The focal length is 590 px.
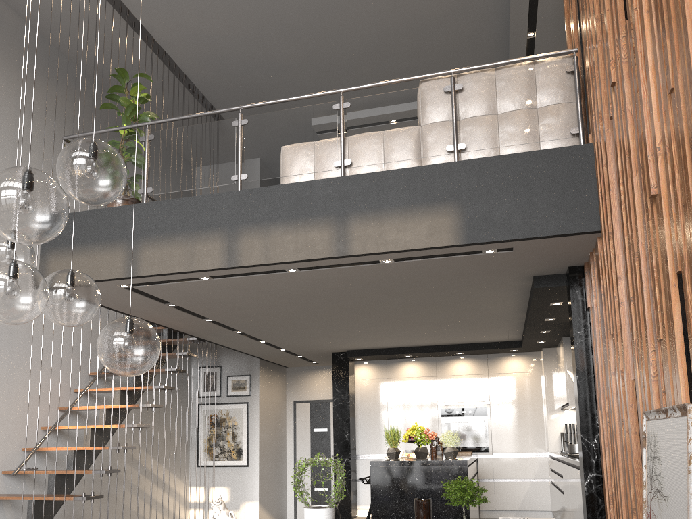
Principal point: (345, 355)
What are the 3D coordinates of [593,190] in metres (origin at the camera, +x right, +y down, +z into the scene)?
(1.61, -1.07, 3.84)

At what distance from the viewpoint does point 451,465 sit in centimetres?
537

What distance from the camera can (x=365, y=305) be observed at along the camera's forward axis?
226 inches

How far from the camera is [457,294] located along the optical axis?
5.41 m

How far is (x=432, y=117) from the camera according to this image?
4.27 m

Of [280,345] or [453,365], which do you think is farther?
[453,365]

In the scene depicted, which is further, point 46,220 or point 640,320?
point 640,320

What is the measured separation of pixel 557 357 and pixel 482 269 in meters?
3.86

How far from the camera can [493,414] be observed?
27.5 feet

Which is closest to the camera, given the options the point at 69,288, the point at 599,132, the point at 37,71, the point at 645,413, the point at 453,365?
the point at 69,288

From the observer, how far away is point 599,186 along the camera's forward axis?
3.74 m

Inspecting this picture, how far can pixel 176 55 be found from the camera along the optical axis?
279 inches

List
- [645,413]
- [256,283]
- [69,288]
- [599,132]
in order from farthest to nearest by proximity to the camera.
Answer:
[256,283] > [599,132] > [645,413] > [69,288]

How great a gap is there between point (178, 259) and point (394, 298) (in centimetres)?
199

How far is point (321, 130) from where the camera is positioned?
14.7ft

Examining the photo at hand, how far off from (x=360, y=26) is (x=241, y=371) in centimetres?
510

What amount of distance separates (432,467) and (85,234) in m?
3.59

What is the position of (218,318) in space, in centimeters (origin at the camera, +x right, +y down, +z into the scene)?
(-135, -39, 625)

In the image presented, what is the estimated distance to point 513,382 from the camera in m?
8.37

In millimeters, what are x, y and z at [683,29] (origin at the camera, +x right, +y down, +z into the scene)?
(1143, -1105, 2003)

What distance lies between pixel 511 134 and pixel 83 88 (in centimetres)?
576

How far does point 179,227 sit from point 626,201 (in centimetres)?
315

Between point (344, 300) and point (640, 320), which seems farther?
point (344, 300)
